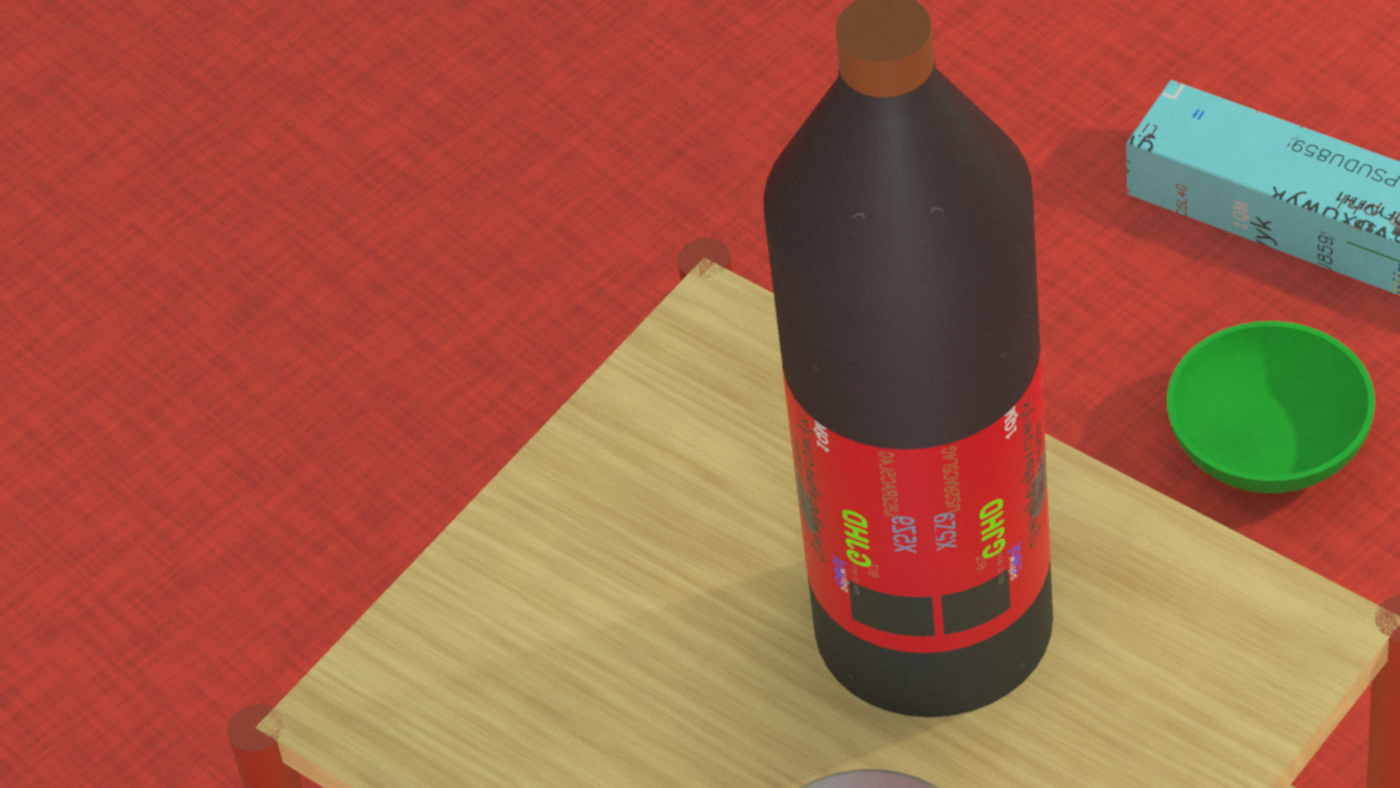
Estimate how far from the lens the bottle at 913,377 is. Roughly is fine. Looks like 5 feet.
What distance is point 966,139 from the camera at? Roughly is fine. The depth is 4 feet.
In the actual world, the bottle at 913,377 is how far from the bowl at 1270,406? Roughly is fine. My estimate is 2 feet.
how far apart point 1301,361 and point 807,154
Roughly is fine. Estimated: 2 feet.
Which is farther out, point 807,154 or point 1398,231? Point 1398,231 is the more distant one.
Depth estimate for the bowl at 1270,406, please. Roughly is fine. Maybe 7 feet.
